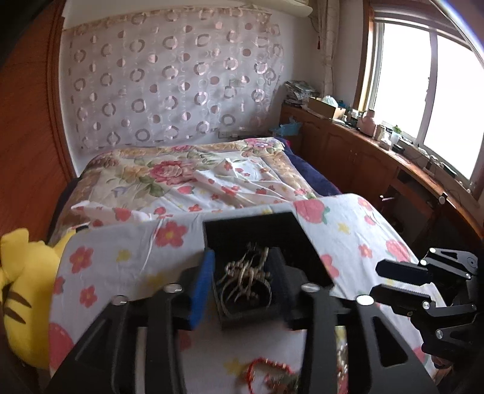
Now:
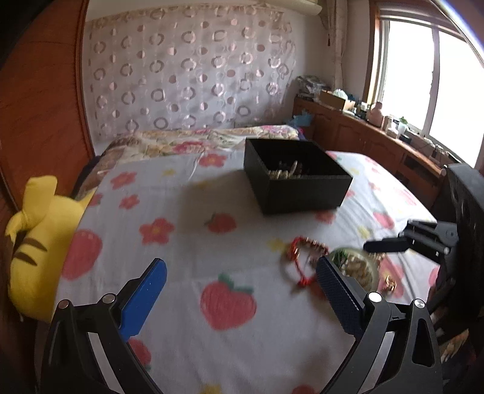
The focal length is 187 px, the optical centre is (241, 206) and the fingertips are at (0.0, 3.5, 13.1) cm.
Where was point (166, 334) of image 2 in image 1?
out of view
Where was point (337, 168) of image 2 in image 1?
[315, 257]
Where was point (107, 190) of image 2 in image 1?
[67, 273]
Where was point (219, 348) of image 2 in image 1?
out of view
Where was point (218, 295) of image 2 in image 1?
out of view
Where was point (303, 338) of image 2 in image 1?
out of view
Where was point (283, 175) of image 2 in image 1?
[248, 274]
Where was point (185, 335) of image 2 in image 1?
out of view
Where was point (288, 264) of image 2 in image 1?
[243, 385]
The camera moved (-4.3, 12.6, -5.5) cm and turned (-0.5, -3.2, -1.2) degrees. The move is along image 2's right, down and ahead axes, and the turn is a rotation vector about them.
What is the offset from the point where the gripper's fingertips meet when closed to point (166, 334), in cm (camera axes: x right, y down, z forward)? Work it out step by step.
Match in image 1: out of view, so can't triangulate
Depth by eye ≈ 11.7 cm
Right of the camera ≈ -6.1 cm
Down from the camera ≈ 10.4 cm
Offset = (right, down, depth) − fingertips = (-6.1, 10.4, 11.7) − (0.0, 3.5, 13.1) = (-6.1, 6.9, -1.4) cm
Between the fingers? no
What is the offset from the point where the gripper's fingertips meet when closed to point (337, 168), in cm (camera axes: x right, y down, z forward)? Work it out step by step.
Match in image 1: (315, 257)
Lens distortion: too large to triangulate
Depth by eye ≈ 24.9 cm
Right of the camera ≈ 14.3 cm
Down from the camera ≈ -5.6 cm
Offset = (right, down, depth) − fingertips = (14.3, -5.6, 24.9) − (0.0, 3.5, 13.1) = (14.3, -9.1, 11.8) cm
Between the fingers? no
